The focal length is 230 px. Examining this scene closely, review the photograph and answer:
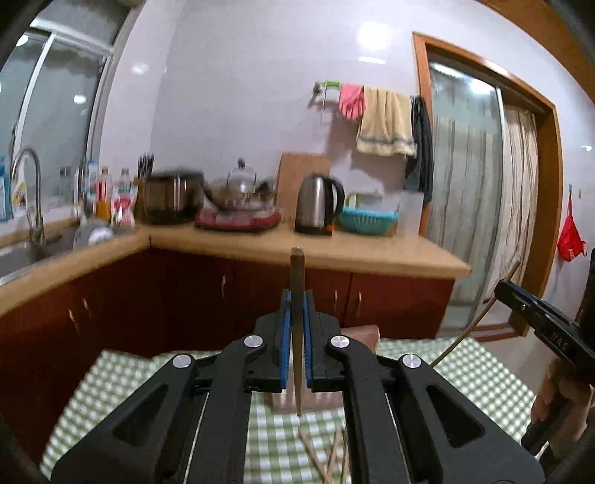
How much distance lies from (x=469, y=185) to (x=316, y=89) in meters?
1.23

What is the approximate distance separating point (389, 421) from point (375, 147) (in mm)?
1154

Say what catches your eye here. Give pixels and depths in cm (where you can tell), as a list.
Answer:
- dark wooden chopstick (297, 268)
- wooden counter (372, 253): 68.3 cm
- green checked table (480, 376)
- teal basket (368, 220): 89.4 cm
- steel kettle (318, 203): 83.3 cm

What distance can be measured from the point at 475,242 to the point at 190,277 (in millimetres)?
1815

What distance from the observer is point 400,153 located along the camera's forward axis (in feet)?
3.17

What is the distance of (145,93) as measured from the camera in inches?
40.83

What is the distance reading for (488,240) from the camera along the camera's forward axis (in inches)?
51.17

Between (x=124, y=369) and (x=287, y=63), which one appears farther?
(x=287, y=63)

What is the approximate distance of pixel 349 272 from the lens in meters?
0.66

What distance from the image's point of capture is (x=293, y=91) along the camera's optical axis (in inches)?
42.21

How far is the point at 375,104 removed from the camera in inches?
37.41

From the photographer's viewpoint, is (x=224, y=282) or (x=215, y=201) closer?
(x=224, y=282)

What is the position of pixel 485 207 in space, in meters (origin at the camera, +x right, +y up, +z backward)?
(1.403, 0.241, -1.274)

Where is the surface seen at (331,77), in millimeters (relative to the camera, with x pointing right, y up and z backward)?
(185, 899, -1024)

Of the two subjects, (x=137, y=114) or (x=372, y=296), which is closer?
(x=372, y=296)

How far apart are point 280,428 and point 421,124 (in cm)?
129.2

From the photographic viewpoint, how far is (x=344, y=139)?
110.1cm

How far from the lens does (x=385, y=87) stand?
0.99 m
